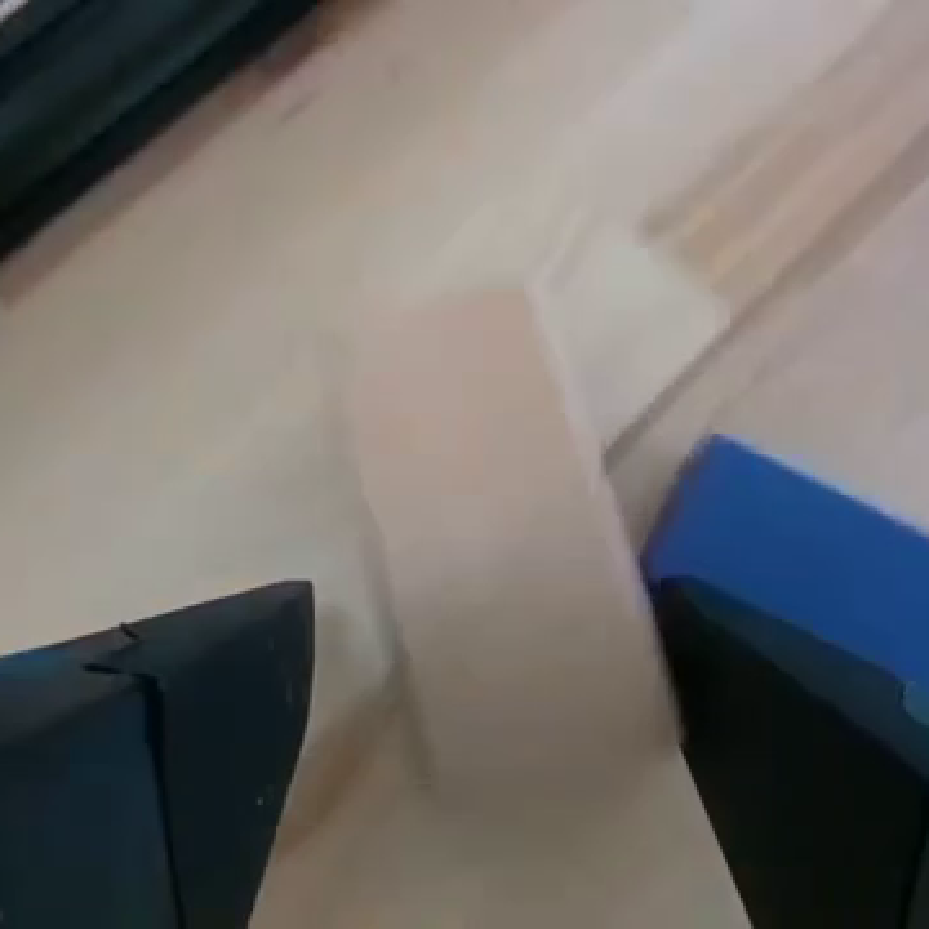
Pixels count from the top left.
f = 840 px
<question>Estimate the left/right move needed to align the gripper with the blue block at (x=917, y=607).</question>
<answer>56 mm to the right.</answer>
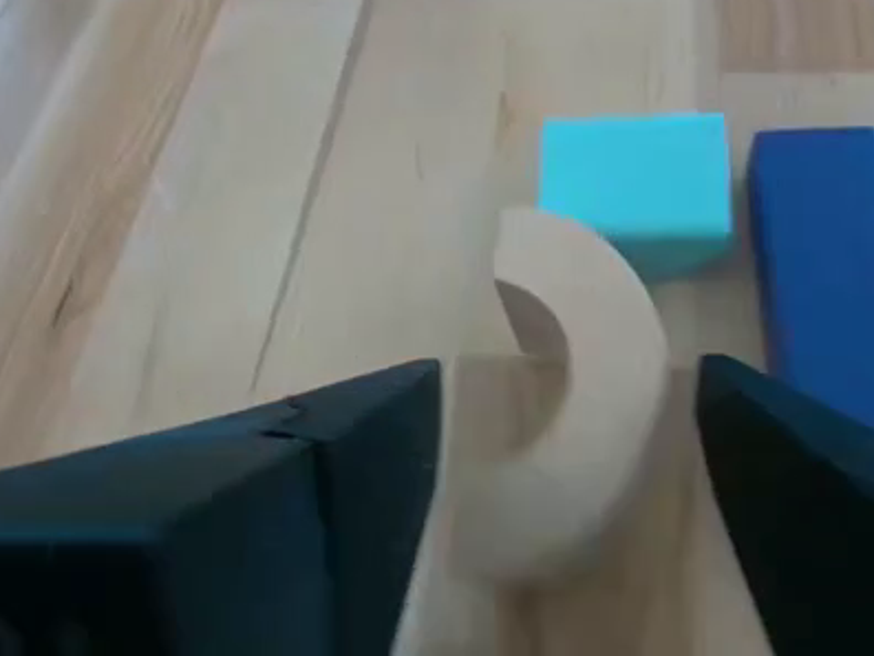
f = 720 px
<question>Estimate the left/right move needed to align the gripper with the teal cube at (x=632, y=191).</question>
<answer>15 mm to the right.</answer>
